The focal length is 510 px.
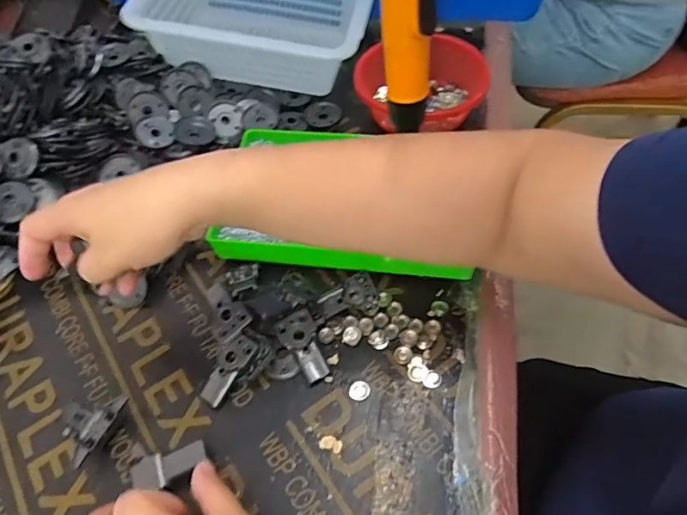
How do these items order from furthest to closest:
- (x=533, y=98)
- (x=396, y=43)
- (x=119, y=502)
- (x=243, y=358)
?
(x=533, y=98) > (x=243, y=358) > (x=396, y=43) > (x=119, y=502)

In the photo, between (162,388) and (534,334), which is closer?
(162,388)

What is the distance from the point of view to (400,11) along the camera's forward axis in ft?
1.138

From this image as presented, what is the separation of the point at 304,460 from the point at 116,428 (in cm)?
15.7

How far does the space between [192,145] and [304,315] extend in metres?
0.228

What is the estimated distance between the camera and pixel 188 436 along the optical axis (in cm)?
41.1

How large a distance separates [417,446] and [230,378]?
0.521 feet

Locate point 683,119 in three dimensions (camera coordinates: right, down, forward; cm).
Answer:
(68.4, -27.7, 103.6)

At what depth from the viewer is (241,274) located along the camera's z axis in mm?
465

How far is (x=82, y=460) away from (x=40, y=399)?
0.268 ft

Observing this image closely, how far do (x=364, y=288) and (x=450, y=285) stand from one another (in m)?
0.078

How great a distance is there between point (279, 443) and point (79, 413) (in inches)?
6.49

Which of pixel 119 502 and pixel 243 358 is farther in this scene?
pixel 243 358

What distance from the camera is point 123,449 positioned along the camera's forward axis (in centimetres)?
40.8

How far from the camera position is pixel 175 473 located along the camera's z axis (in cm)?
38.1

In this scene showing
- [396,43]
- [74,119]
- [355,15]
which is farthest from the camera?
[355,15]

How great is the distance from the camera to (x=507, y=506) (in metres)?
0.363

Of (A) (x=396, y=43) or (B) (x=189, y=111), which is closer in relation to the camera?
(A) (x=396, y=43)

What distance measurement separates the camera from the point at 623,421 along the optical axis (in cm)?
36.1

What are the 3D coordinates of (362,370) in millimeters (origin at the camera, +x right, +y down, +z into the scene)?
(16, 95, 431)

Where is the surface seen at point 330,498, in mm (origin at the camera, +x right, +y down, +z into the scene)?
(-9, 177, 379)

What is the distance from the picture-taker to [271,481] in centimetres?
38.8

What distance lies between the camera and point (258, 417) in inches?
16.47
